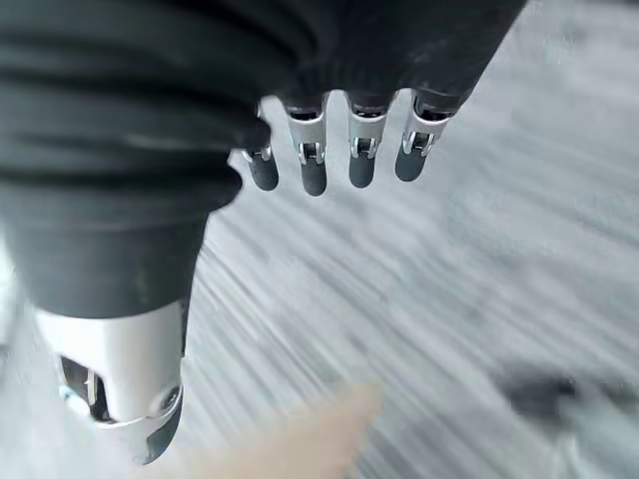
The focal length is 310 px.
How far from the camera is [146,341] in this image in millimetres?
56

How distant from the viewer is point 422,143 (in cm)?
13.9

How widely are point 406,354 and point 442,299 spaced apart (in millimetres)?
135

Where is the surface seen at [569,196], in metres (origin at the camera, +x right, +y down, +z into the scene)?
(0.456, -0.099, 0.538)

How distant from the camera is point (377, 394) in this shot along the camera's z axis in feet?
2.194

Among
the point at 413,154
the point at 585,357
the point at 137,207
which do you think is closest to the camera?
the point at 137,207

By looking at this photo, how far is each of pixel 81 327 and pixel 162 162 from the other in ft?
0.098

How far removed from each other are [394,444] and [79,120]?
751mm

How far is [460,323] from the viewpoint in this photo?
1.974 feet

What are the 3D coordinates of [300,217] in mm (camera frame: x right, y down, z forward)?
(-11, -103, 868)

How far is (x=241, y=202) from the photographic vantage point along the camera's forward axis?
1.022 m

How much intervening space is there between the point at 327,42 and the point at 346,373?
2.427ft

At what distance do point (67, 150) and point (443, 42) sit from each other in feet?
0.232

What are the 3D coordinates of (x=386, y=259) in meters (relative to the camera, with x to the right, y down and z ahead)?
(0.186, 0.013, 0.704)

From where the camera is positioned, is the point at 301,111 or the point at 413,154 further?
the point at 413,154

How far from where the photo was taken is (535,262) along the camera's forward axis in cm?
55.1

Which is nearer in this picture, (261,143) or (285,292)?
(261,143)

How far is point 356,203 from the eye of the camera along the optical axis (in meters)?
0.769

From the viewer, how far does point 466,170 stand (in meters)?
0.639

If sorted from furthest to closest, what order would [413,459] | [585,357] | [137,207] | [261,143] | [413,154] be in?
[413,459]
[585,357]
[413,154]
[261,143]
[137,207]

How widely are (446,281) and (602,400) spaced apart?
11.28 inches

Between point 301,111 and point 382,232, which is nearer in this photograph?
point 301,111

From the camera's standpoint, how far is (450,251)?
632mm
